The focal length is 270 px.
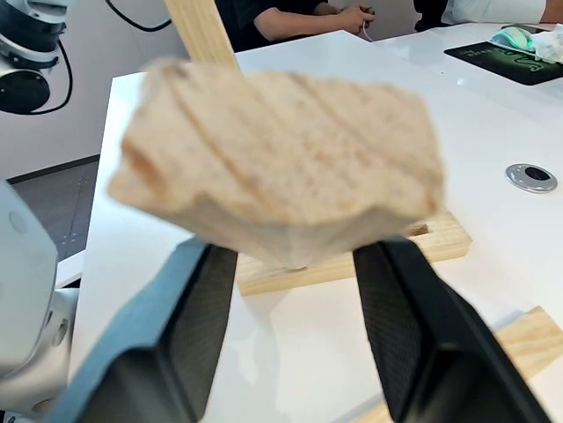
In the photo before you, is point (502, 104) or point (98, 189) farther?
point (502, 104)

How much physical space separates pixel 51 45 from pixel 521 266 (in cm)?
58.6

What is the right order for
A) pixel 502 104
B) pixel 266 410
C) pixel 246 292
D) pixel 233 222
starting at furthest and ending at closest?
pixel 502 104 > pixel 246 292 > pixel 266 410 > pixel 233 222

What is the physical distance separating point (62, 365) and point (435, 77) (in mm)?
770

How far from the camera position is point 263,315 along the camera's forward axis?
0.255 m

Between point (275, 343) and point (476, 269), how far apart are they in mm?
212

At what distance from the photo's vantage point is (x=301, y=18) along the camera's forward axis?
90.7 centimetres

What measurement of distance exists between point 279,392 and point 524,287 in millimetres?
247

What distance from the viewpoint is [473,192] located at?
0.341 meters

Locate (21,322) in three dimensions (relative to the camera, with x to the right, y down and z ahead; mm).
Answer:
(-196, 73, 195)

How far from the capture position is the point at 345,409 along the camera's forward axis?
0.663 feet

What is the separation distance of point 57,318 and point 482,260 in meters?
0.422

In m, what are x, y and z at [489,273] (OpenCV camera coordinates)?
(0.201, 0.050, 0.266)

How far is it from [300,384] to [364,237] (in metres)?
0.192

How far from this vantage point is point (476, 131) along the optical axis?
1.412ft

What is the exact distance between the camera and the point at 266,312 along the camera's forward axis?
25.7 centimetres

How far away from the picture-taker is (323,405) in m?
0.204

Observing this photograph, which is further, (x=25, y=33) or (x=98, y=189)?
(x=98, y=189)

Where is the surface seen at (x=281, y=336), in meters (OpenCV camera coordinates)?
(-0.004, 0.101, 0.241)

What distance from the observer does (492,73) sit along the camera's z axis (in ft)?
1.901

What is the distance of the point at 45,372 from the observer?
23.6 cm

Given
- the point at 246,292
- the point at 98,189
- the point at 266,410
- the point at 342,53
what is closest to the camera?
the point at 266,410

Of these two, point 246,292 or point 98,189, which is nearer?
point 246,292
